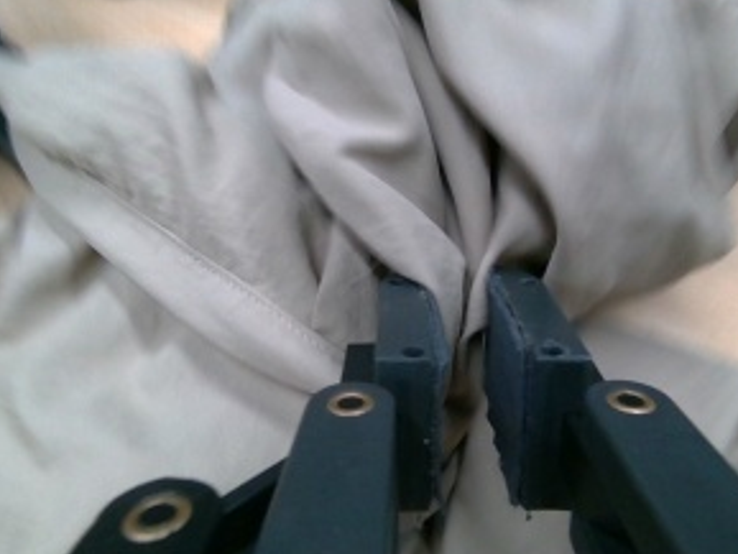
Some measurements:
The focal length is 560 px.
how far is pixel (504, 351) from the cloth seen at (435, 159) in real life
4.8 cm
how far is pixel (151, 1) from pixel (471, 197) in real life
27.1 cm
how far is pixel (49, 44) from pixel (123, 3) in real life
4.7 cm
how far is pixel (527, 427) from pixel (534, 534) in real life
5.1 cm
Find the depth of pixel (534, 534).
11.3 cm
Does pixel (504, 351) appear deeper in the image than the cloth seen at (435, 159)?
no
